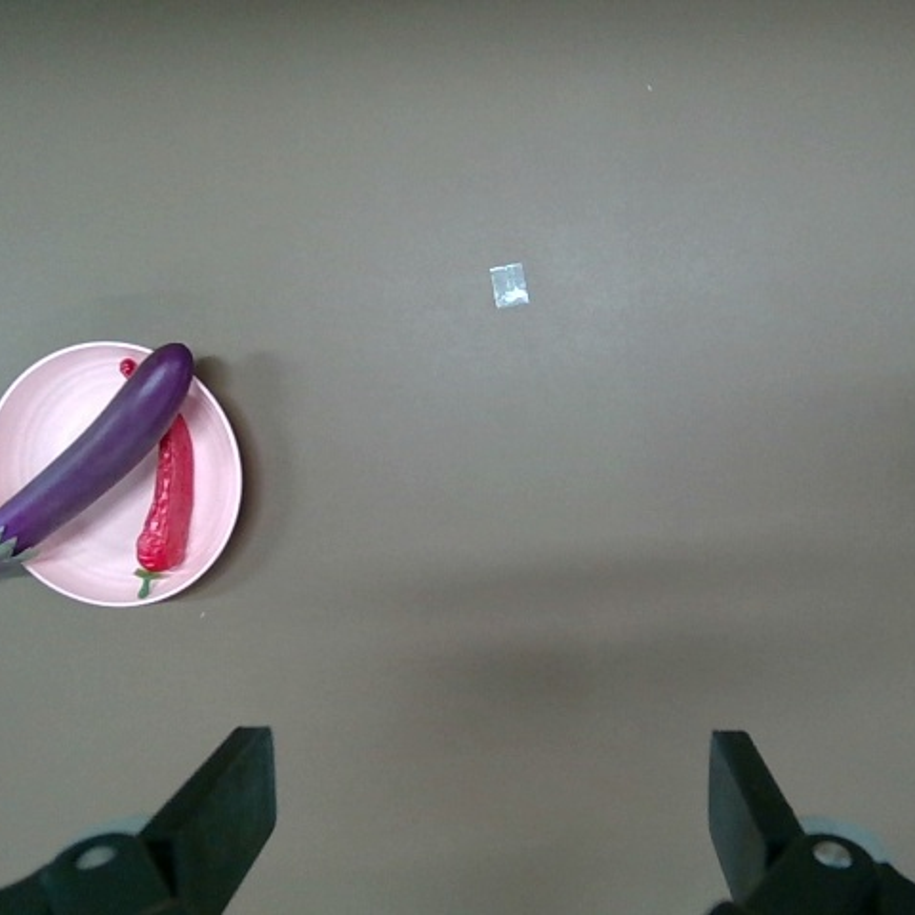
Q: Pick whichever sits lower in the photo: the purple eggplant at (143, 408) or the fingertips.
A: The fingertips are lower in the photo.
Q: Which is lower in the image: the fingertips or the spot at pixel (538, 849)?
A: In the image, the spot at pixel (538, 849) appears lower than the fingertips.
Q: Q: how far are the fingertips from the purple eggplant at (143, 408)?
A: It measures 446 mm.
